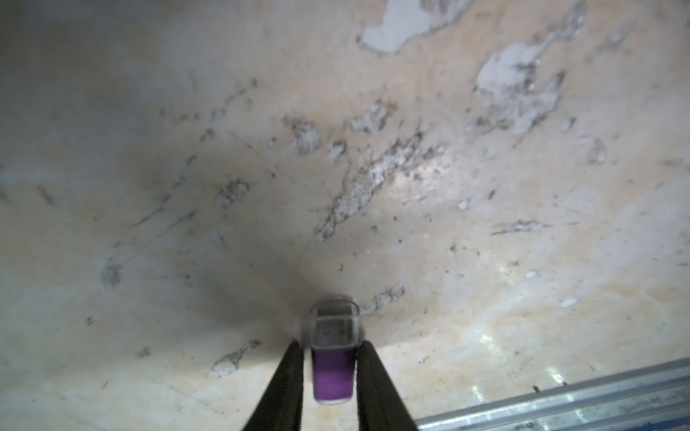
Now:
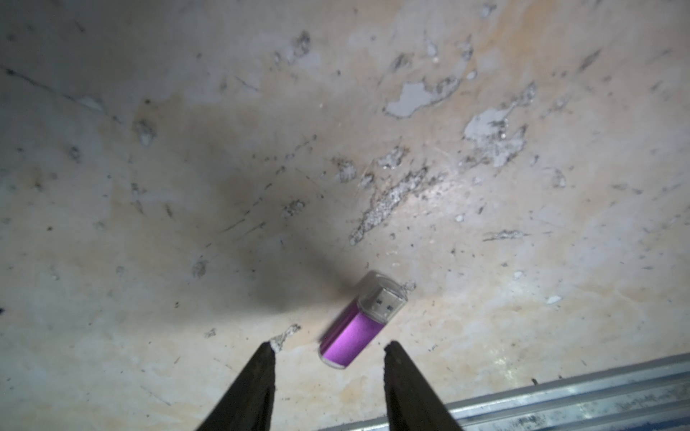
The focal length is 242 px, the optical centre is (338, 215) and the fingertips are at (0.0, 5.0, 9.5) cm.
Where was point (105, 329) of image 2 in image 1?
out of view
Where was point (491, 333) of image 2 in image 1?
[493, 341]
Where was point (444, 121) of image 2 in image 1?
[449, 62]
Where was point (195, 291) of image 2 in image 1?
[111, 303]
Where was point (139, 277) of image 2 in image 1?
[27, 287]
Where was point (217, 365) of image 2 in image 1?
[159, 388]
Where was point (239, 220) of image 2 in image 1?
[155, 209]
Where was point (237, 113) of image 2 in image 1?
[124, 38]
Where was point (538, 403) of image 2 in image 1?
[538, 410]
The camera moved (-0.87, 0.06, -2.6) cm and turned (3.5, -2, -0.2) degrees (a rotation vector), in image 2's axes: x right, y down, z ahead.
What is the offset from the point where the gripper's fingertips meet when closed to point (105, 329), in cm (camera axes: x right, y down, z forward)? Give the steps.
Match in image 1: out of view, so can't triangulate
Depth by eye ≈ 11.0 cm
Right of the camera ≈ -10.7 cm
Down from the camera ≈ 4.9 cm
From the fingertips = (right, down, depth) - fingertips = (-10.7, 4.9, 11.0) - (0.0, 5.0, 9.5) = (-10.7, -0.1, 1.5) cm
Would the fingertips close on that exact spot? no
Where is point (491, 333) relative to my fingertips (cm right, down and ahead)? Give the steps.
Match in image 1: (493, 341)
Lens distortion: small
Without the rotation = (493, 341) rotated by (-3.5, 2, 0.2) degrees = (511, 364)
Parallax in y = 364 - 333 = 31 px
Pixels from centre = 364 - 215 = 149 px
Depth = (focal length * move down - pixels from centre * move ahead) / parallax = (242 * 0.06 - 149 * (-2.6)) / 31 = (14.52 - (-387.4)) / 31 = 401.92 / 31 = 13.0 cm
Right of the camera ≈ 8.3 cm
Down from the camera ≈ 6.0 cm
From the fingertips = (right, down, depth) - fingertips = (8.3, 6.0, 13.0) - (0.0, 5.0, 9.5) = (8.3, 1.0, 3.5) cm
Would the fingertips close on that exact spot? no
